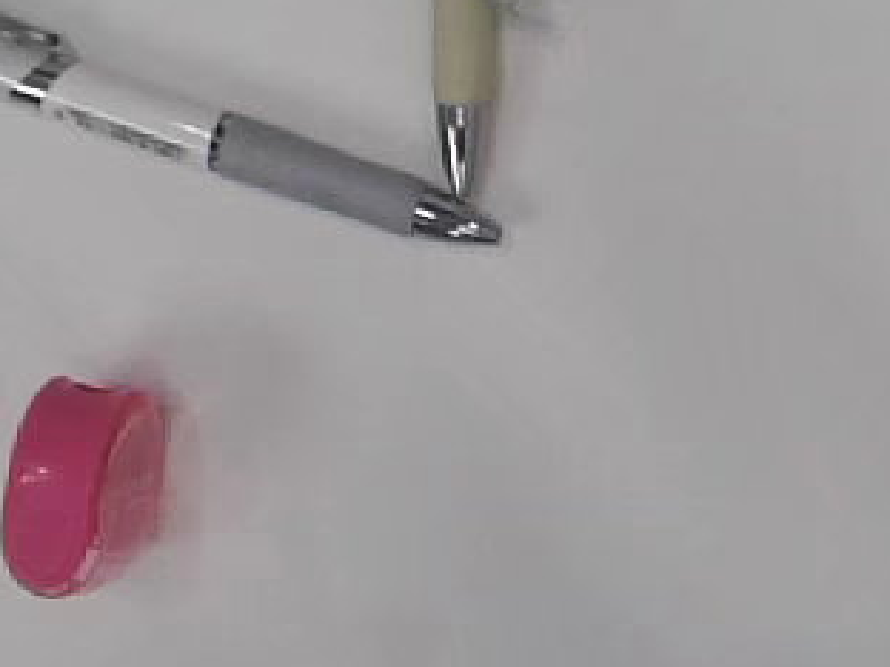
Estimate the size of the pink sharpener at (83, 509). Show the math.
Real size ≈ 4.0 cm
Edges: (74, 594), (97, 385)
Apparent size = √((97 − 74)² + (594 − 385)²) = 210 px
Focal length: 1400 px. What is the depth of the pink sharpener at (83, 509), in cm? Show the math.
Distance = focal length × real size / apparent size = 1400 × 4.0 / 210 = 26.7 cm
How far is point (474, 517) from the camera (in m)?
0.28
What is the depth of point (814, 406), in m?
0.27
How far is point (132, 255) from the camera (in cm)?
28.0
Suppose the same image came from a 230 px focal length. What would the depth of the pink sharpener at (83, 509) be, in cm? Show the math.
Distance = focal length × real size / apparent size = 230 × 4.0 / 210 = 4.4 cm
